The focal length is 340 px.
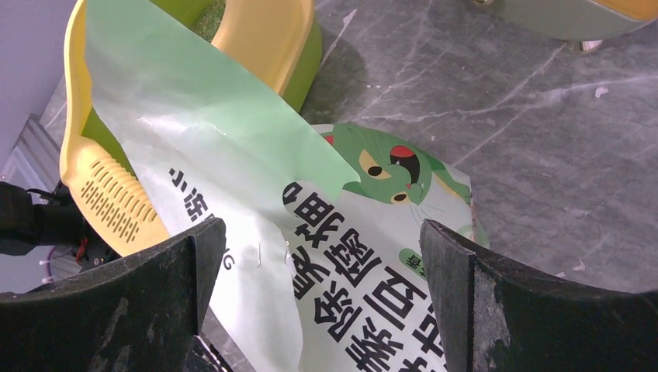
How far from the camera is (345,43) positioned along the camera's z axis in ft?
1.280

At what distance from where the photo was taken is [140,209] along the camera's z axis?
1.216 ft

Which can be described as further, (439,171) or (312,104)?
(312,104)

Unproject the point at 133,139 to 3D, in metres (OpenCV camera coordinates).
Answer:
(-0.107, -0.024, 0.177)

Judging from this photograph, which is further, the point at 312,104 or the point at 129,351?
the point at 312,104

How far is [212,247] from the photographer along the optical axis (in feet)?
0.454

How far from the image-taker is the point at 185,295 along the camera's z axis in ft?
0.369

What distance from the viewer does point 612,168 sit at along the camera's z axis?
0.891 feet

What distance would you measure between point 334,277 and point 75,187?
0.398 meters

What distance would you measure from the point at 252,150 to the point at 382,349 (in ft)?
0.382

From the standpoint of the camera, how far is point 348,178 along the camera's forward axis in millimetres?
135

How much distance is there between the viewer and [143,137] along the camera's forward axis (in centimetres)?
17.0

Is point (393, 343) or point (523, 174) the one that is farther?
point (523, 174)

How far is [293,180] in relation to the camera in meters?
0.145

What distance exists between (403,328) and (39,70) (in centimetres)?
79.6

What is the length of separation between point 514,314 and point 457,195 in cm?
15.7

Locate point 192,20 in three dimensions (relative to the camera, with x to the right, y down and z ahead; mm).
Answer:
(-195, -224, 455)
